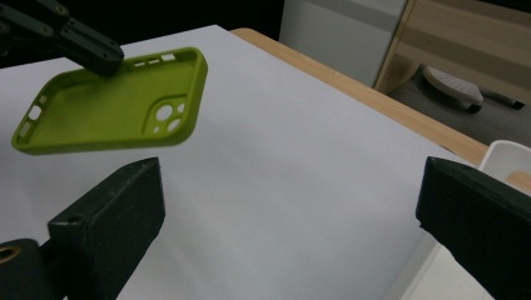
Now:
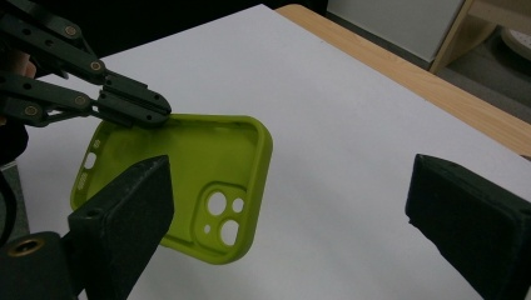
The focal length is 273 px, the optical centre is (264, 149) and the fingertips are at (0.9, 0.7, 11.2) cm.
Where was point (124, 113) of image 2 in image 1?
[84, 47]
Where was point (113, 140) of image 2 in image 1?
[60, 96]
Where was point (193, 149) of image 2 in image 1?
[142, 82]
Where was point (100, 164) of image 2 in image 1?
[46, 115]
